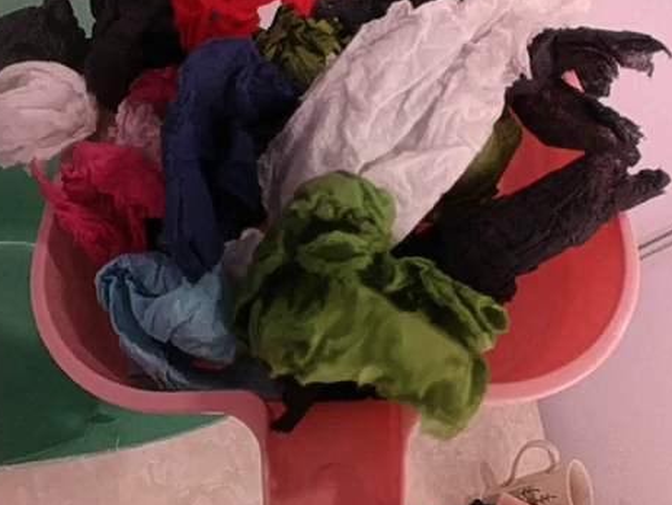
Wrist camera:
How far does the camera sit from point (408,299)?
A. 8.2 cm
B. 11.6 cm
A

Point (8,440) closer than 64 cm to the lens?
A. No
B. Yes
B

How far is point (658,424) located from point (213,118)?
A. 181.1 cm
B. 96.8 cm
B

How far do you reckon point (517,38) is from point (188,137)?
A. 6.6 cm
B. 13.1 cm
A

